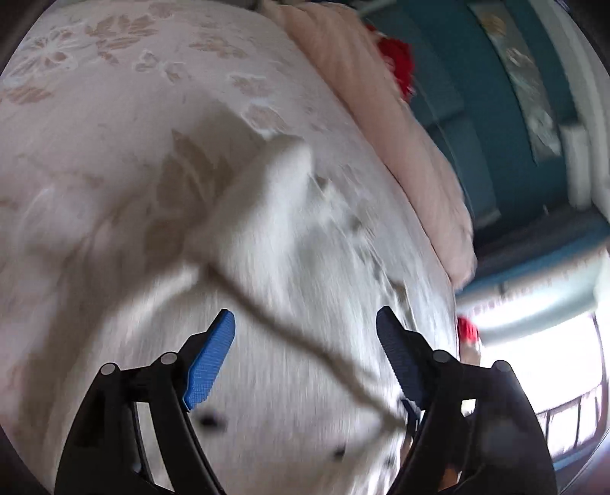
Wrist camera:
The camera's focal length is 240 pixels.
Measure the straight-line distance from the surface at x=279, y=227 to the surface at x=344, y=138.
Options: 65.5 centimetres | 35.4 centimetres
35.4 centimetres
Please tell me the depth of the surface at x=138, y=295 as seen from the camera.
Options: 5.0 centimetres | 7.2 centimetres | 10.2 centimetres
10.2 centimetres
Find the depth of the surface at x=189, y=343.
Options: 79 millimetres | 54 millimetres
79 millimetres
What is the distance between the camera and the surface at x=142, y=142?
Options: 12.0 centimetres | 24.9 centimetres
12.0 centimetres
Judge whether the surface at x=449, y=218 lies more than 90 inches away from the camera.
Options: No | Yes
No
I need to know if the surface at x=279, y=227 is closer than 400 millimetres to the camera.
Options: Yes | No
Yes
